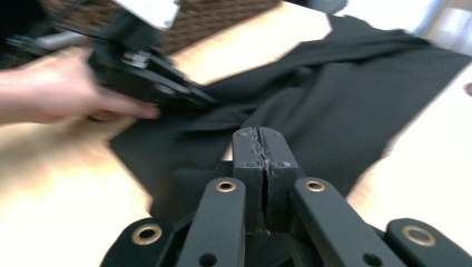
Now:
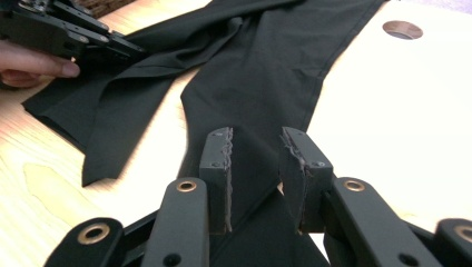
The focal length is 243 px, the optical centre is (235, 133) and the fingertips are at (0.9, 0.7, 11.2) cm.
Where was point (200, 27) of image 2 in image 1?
[268, 81]
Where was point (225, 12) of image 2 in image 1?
[294, 66]
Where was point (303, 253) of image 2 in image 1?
out of view
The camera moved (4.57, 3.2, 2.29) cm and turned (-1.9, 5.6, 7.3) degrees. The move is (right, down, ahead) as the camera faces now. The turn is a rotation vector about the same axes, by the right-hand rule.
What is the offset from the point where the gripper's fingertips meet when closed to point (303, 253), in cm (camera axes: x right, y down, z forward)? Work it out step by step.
Same point in image 1: out of view, so can't triangulate
Depth: about 15.9 cm
Right of the camera = (x - centre x) * depth / focal length = (303 - 235) * 15.9 / 243 = 4.4 cm
Down from the camera = (y - centre y) * depth / focal length = (253 - 133) * 15.9 / 243 = 7.9 cm
From the fingertips = (right, down, depth) - fingertips = (4.4, 7.9, 15.9) - (0.9, 0.7, 11.2) = (3.5, 7.2, 4.7) cm
Between the fingers? no
